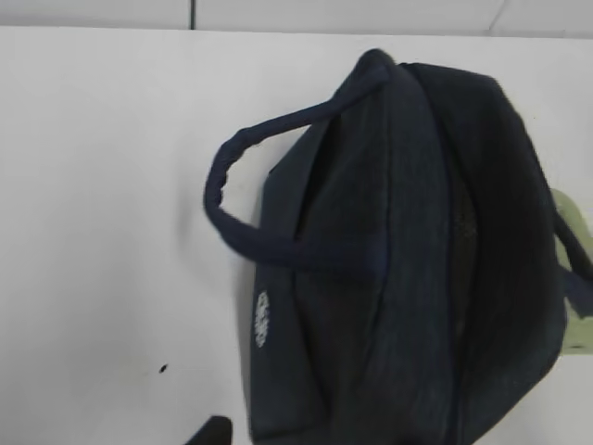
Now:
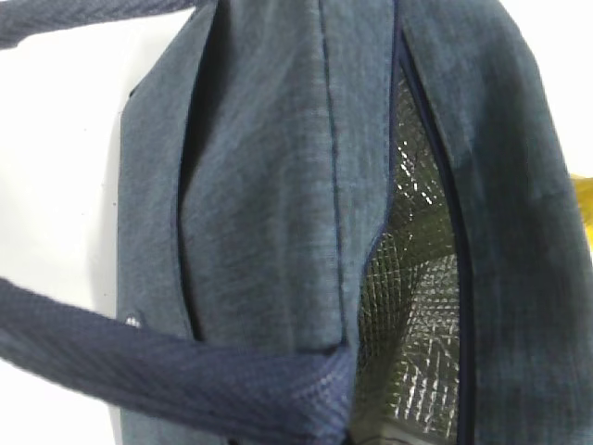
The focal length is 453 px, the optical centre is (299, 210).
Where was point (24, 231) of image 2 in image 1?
[199, 226]
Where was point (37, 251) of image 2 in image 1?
[204, 241]
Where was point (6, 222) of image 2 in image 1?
[190, 218]
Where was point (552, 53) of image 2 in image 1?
out of view
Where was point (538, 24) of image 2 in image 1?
out of view
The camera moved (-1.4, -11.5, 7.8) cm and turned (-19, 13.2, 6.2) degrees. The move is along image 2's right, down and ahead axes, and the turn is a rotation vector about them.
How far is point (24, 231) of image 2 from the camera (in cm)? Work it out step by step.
In image 1: (199, 226)
Lens distortion: small
With the camera's turn undone = (199, 226) rotated by (19, -13.2, -6.2) degrees = (68, 85)
Disparity in y = 85 - 231 = -146 px
Pixels from centre = 85 - 210 = -125 px
Depth = (focal length * move down - pixels from centre * move ahead) / disparity = (453 * (-11.5) - (-125) * 7.8) / (-146) = (-5209.5 - (-975)) / (-146) = -4234.5 / (-146) = 29.0 cm
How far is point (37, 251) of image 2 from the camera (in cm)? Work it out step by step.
In image 1: (204, 241)
Lens distortion: small
With the camera's turn undone = (204, 241) rotated by (19, -13.2, -6.2) degrees = (77, 101)
Disparity in y = 101 - 251 = -150 px
Pixels from centre = 101 - 210 = -109 px
Depth = (focal length * move down - pixels from centre * move ahead) / disparity = (453 * (-11.5) - (-109) * 7.8) / (-150) = (-5209.5 - (-850.2)) / (-150) = -4359.3 / (-150) = 29.1 cm
